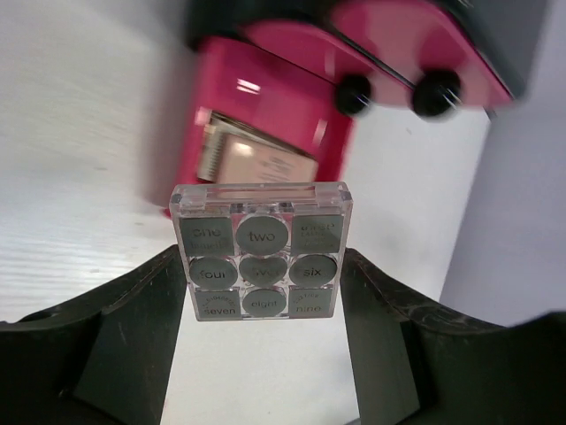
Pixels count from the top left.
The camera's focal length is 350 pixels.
Q: How far off is the grey palette at [260, 251] from the open pink plastic drawer at [283, 110] in mm? Format: JSON
A: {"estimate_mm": 213}
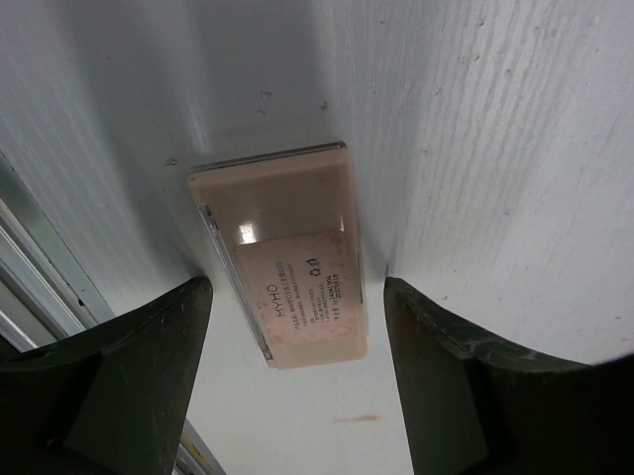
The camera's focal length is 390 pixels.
Q: How far off is the point at [510, 366] from the point at [64, 287] in mm? Format: JSON
A: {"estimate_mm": 162}
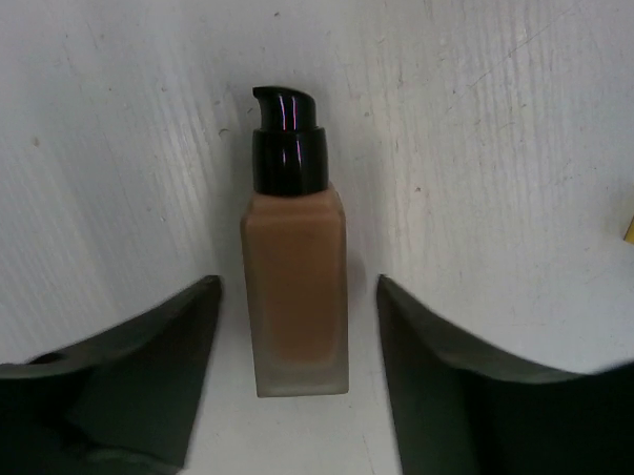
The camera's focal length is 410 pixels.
Q: How far off is the point at [431, 455] from the point at [192, 192] in mm? Format: JSON
A: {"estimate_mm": 115}
